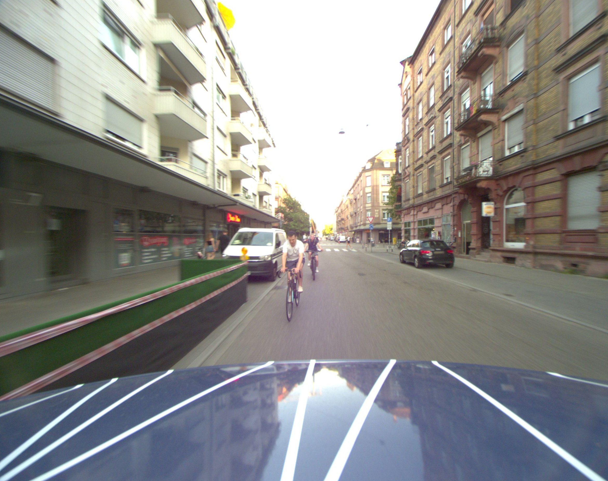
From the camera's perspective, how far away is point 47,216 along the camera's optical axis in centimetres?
680

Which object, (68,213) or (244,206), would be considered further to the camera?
(244,206)

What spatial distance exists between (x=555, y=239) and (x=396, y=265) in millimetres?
6845

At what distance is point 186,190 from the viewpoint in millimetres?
9932

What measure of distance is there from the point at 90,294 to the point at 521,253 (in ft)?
53.5

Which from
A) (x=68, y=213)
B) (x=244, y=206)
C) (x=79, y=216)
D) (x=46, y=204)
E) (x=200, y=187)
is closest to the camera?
(x=46, y=204)

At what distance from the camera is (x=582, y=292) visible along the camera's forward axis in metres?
6.36

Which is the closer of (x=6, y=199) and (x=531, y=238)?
(x=6, y=199)

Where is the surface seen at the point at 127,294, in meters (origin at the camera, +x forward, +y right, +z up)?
(6.82, -4.89, -1.52)

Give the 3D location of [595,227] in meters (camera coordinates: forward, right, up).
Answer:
(7.93, 10.31, 0.47)

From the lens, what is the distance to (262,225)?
1119 inches

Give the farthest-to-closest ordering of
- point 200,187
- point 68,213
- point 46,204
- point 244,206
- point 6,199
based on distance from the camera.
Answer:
1. point 244,206
2. point 200,187
3. point 68,213
4. point 46,204
5. point 6,199

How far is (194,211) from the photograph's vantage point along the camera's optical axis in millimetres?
13393

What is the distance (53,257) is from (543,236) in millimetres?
17950

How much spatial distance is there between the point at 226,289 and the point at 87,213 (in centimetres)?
593

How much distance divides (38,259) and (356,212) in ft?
187

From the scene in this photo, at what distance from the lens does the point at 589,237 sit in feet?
26.2

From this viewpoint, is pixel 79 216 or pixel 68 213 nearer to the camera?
pixel 68 213

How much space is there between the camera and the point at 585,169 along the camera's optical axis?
8.01m

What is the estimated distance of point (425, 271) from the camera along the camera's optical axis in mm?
11344

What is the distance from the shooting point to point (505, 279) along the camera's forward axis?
28.1 ft

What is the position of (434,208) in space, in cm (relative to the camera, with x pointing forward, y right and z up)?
(1927, 1089, 264)

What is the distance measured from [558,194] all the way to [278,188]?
57.6m
